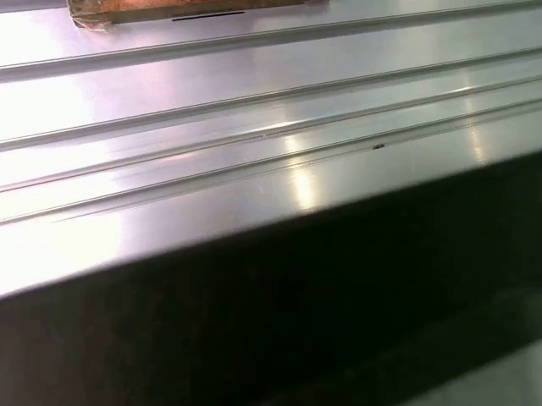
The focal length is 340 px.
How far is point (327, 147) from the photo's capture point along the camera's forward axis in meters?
0.22

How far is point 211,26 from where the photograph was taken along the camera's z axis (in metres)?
0.20

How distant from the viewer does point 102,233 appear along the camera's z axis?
0.18 meters

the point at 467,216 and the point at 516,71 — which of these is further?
the point at 516,71

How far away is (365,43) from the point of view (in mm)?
225

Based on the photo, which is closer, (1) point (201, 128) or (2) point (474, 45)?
(1) point (201, 128)

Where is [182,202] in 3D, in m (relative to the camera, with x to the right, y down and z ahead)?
(-0.049, -0.002, 0.191)

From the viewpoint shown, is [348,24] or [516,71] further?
[516,71]

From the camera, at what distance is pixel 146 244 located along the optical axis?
0.591 ft

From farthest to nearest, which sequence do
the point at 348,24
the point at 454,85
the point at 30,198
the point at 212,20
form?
the point at 454,85, the point at 348,24, the point at 212,20, the point at 30,198

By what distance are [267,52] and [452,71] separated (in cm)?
14.1

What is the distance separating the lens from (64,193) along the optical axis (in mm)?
177

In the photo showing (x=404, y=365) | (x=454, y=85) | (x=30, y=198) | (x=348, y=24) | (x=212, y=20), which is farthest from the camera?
(x=454, y=85)

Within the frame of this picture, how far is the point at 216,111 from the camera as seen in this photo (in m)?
0.20

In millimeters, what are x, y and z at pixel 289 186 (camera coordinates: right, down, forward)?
(12, -12, 206)

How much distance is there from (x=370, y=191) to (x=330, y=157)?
0.03m

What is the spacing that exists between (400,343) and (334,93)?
0.508ft

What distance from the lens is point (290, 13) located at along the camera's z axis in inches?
8.38

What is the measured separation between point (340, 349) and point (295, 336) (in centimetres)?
2.0

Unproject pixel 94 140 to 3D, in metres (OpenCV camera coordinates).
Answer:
(-0.096, -0.036, 0.183)

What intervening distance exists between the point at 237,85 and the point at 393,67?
111 mm

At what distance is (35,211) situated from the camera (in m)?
0.17
